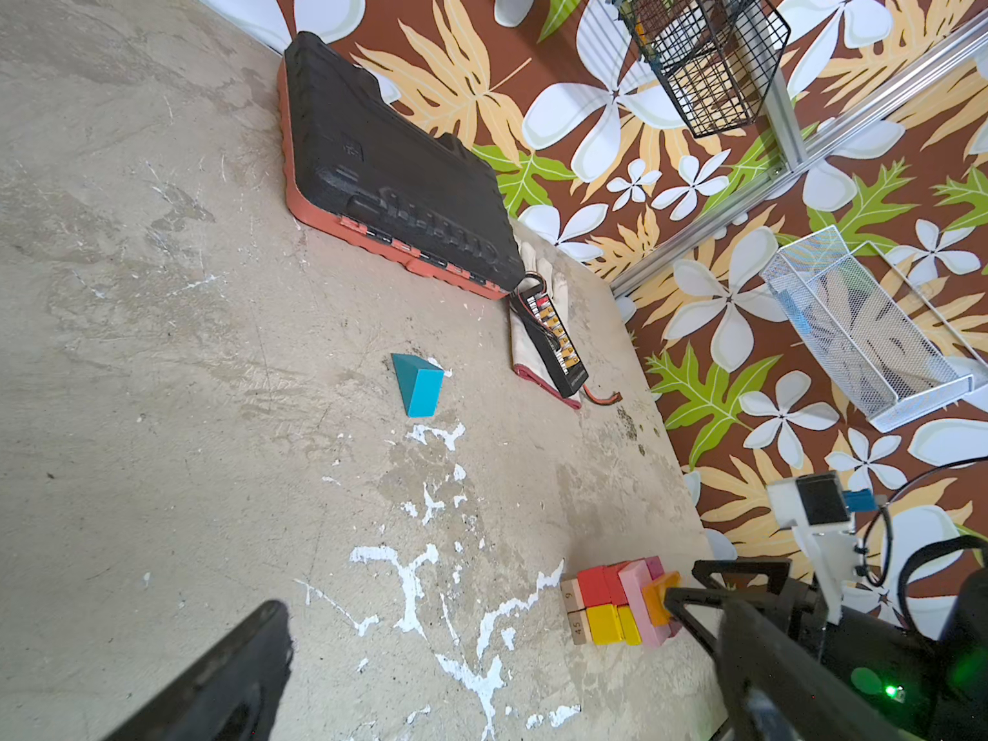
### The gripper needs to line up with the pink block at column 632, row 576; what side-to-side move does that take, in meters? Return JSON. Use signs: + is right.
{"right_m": 0.116}

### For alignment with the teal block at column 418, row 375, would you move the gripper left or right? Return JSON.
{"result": "left"}

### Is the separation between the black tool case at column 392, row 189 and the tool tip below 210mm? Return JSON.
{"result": false}

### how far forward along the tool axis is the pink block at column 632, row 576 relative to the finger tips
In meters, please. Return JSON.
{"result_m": 0.204}

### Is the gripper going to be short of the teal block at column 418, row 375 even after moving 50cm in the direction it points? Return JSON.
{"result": false}

